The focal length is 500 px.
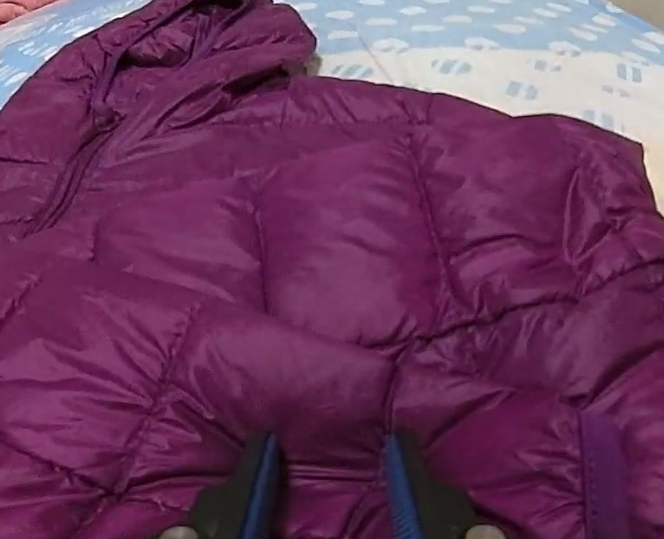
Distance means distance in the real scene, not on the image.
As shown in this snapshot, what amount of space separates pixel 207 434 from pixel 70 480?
0.038 meters

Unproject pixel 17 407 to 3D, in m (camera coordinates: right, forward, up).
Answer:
(-0.088, 0.115, -0.036)

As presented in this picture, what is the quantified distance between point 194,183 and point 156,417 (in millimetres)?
107

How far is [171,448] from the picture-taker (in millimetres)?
110

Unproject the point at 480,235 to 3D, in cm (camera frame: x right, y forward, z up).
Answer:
(4.6, 14.9, 1.1)

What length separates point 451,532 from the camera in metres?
0.074

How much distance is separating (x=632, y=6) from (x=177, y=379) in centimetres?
197.7

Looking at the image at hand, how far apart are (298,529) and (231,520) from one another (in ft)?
0.086

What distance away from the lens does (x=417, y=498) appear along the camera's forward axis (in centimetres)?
8.3

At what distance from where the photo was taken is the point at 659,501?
8.6 centimetres

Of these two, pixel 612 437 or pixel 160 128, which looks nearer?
pixel 612 437

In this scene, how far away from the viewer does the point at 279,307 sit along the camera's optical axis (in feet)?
0.466

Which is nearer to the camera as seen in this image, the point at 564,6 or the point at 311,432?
the point at 311,432

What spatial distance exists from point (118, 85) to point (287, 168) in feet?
0.699

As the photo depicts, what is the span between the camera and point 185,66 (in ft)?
1.014

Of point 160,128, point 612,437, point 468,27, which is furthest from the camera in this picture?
point 468,27

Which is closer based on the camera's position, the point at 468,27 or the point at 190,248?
the point at 190,248

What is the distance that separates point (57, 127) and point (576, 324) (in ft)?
0.975

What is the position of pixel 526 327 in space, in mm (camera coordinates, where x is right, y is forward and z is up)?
(51, 123, -14)

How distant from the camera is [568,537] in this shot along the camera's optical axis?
0.271 feet

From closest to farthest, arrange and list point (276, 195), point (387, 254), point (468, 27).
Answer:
1. point (387, 254)
2. point (276, 195)
3. point (468, 27)

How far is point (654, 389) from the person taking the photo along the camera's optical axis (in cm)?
10.3

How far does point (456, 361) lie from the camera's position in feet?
0.411
